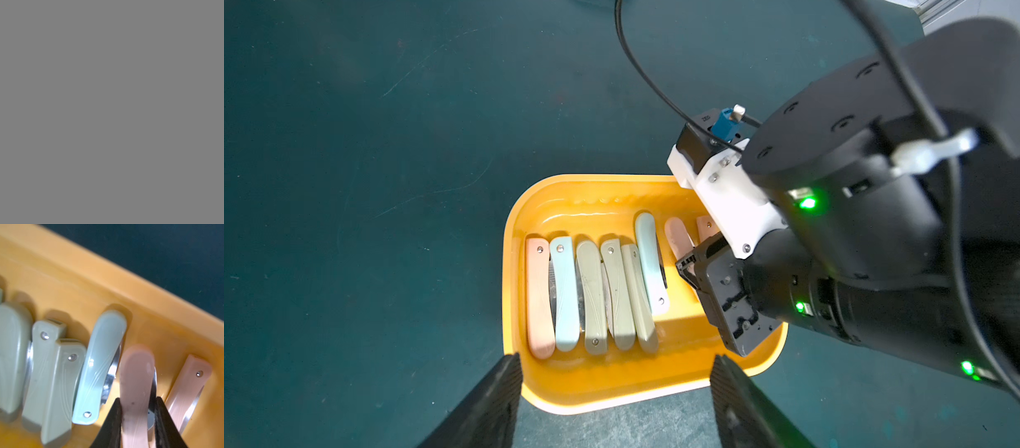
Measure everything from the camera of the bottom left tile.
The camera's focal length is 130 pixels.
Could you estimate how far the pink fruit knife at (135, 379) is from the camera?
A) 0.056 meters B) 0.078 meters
B
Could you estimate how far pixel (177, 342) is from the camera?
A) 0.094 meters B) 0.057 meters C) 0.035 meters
A
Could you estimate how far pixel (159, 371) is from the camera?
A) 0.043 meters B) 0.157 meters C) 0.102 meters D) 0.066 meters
C
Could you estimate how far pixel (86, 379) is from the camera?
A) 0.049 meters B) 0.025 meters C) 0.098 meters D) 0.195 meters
C
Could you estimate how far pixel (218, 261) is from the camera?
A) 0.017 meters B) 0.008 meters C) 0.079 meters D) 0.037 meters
C
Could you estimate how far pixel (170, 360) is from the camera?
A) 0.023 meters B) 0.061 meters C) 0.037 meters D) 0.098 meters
D
